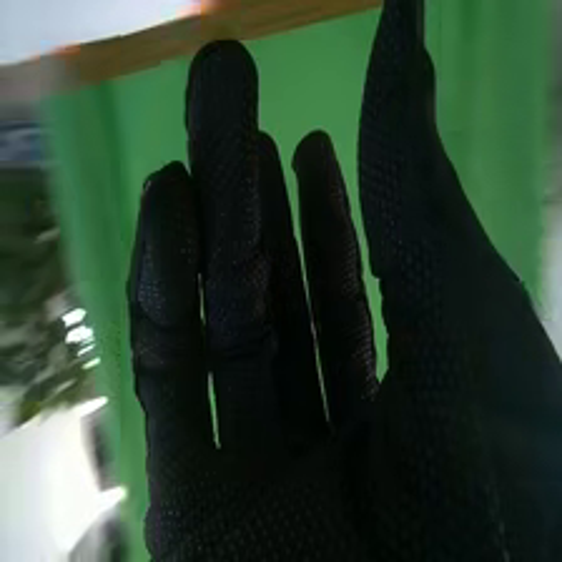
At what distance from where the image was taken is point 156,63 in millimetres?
347

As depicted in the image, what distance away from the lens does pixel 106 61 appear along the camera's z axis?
320 millimetres

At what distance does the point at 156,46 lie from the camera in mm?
321

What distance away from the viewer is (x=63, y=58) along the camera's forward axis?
11.66 inches

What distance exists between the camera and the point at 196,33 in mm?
320
